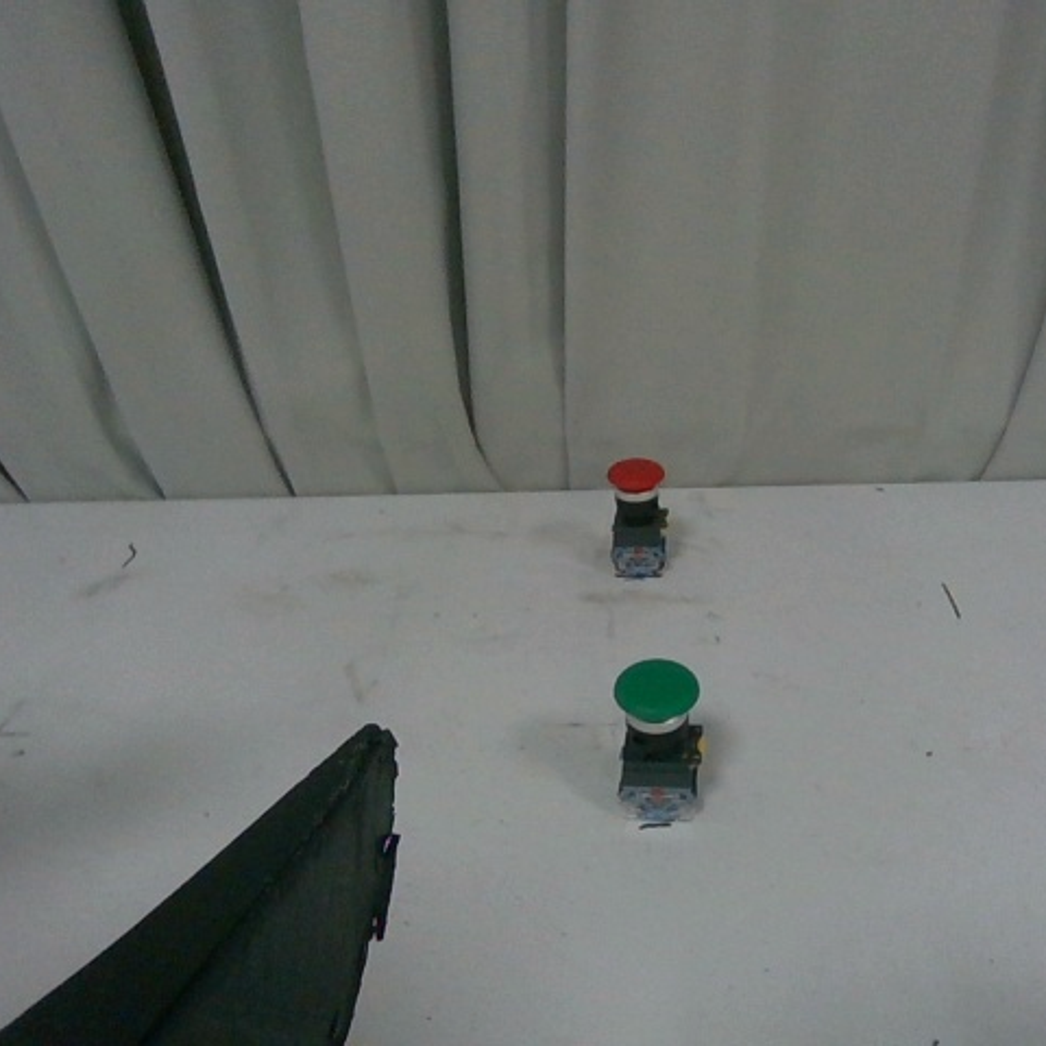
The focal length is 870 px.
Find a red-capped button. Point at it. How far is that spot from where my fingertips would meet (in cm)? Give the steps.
Where the fingertips would meet: at (712, 728), depth ≈ 10.0 cm
Red-capped button: at (635, 473), depth ≈ 57.0 cm
Forward = object depth − fingertip depth = 57.0 − 10.0 = 47.0 cm
Right of the fingertips ≈ -1.4 cm
Down from the fingertips ≈ -6.1 cm
Distance = √(forward² + right² + down²) = √(47.0² + (-1.4)² + (-6.1)²) = 47.4 cm
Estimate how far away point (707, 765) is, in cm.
44.6
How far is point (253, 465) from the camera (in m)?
0.69
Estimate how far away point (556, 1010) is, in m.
0.34
